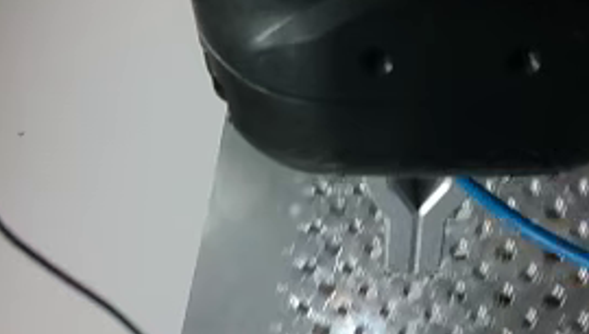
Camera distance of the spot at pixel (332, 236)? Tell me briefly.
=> In camera coordinates, the spot at pixel (332, 236) has a depth of 31.6 cm.
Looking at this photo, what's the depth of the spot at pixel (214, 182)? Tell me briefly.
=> The depth of the spot at pixel (214, 182) is 35.4 cm.
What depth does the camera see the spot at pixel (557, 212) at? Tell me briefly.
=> The spot at pixel (557, 212) has a depth from the camera of 28.0 cm.
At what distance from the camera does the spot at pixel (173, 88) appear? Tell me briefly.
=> Measured from the camera, the spot at pixel (173, 88) is 41.2 cm away.
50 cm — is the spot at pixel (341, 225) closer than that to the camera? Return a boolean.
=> true
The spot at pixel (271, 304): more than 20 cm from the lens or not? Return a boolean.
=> true
